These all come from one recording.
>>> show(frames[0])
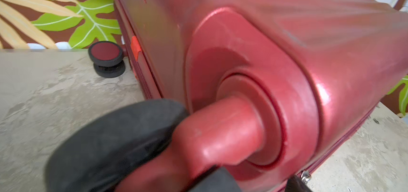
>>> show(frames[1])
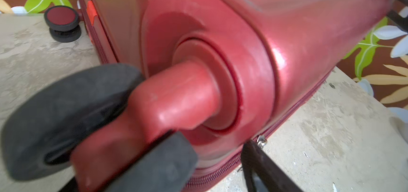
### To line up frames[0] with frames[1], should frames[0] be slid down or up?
up

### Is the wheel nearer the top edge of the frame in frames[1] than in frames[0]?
yes

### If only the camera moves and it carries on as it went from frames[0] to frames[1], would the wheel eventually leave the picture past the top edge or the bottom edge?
the top edge

